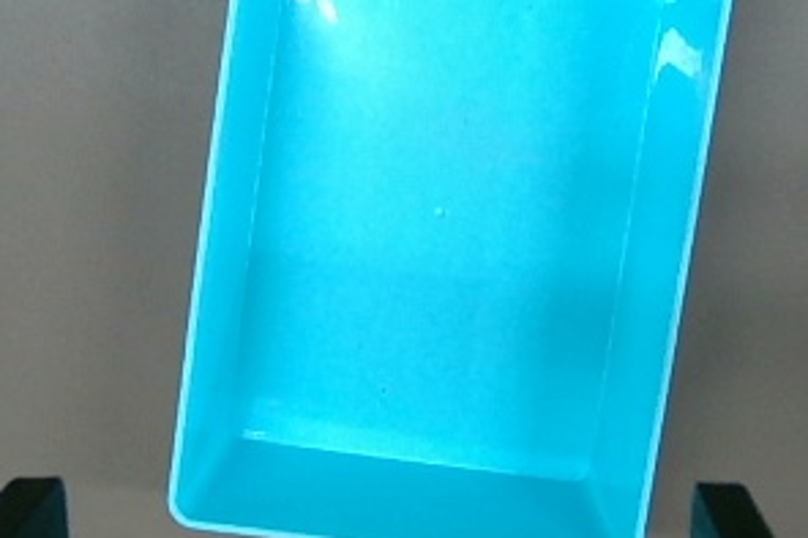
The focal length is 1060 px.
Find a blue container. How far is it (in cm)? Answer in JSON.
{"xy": [465, 118], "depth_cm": 62.0}
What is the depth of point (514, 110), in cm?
62.0
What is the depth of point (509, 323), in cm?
63.1
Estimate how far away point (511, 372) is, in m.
0.634
